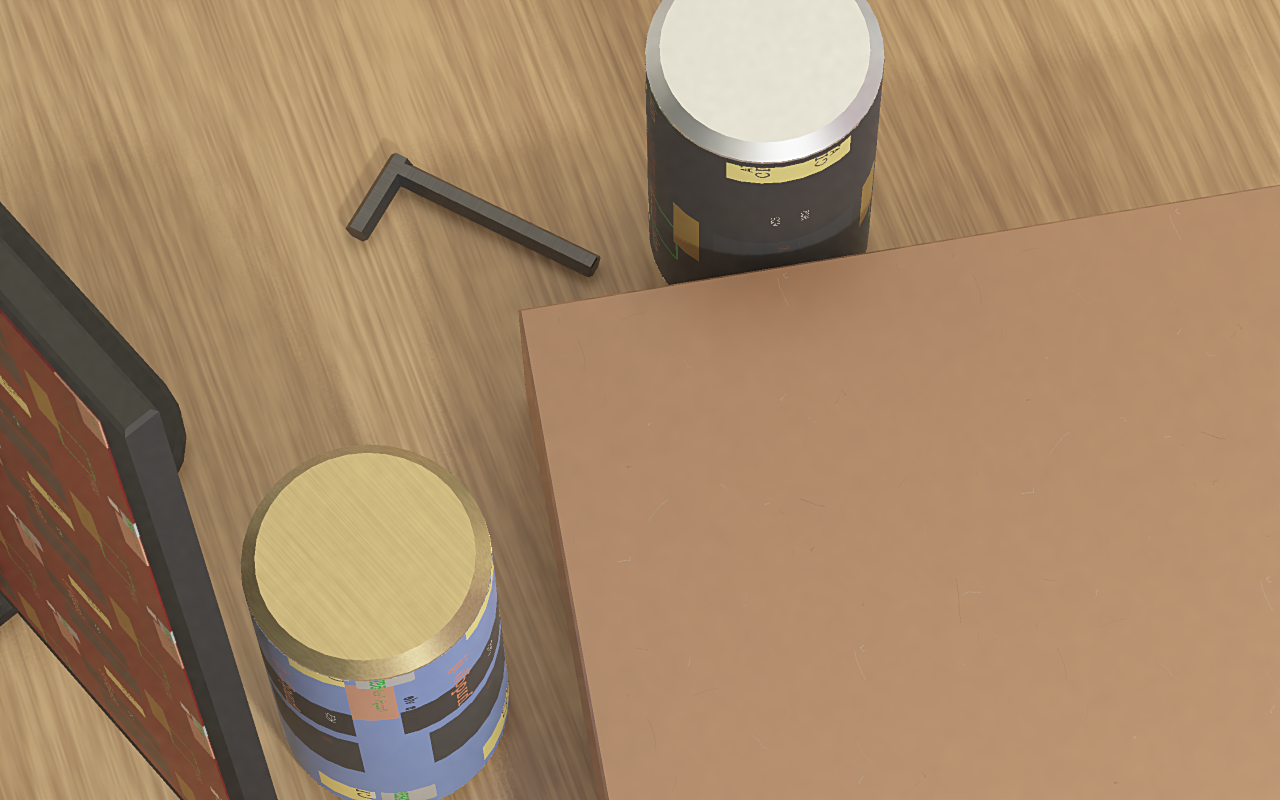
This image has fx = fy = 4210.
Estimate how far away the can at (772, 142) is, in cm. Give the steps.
Real size ≈ 6.4 cm
Opposite edges: (647, 142), (876, 142)
Size in the image = 876 - 647 = 229 px
Distance = focal length × real size / size in the image = 4210 × 6.4 / 229 = 117.7 cm
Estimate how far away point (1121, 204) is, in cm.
127.2
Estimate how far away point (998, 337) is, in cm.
118.6
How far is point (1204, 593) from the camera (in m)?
1.156
